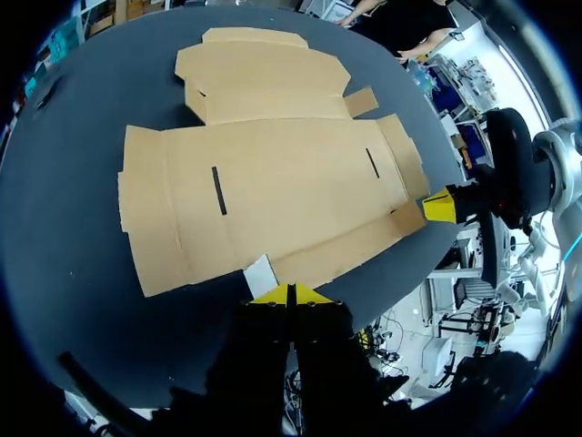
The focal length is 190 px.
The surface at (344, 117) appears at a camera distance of 23.1 cm.
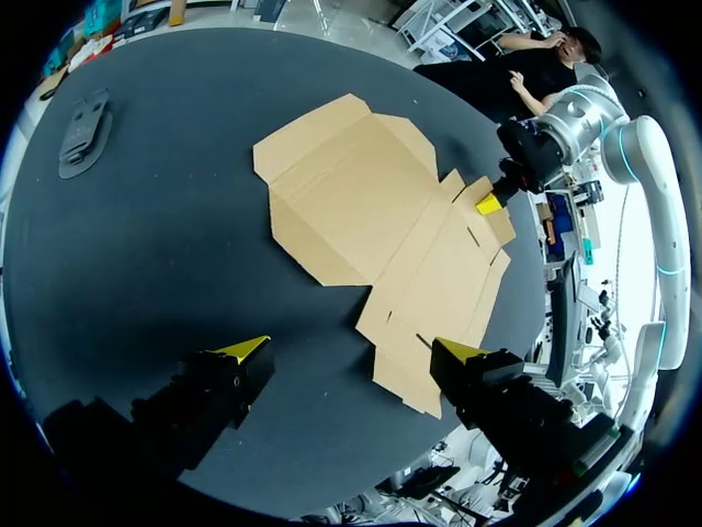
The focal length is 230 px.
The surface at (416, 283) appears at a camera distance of 26.0 cm.
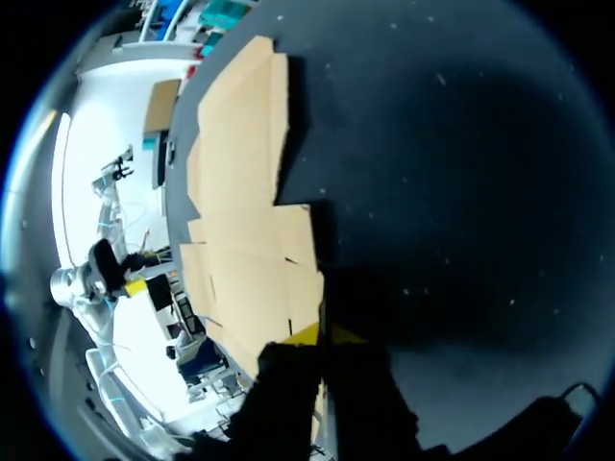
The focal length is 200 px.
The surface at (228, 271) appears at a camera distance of 21.3 cm.
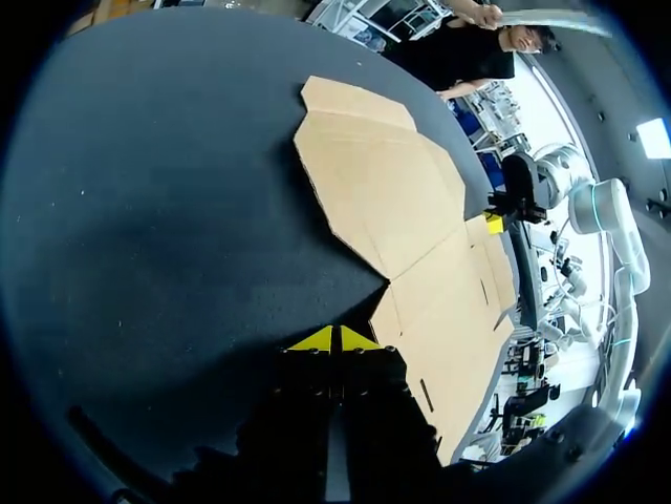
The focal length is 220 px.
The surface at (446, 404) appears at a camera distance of 15.1 cm.
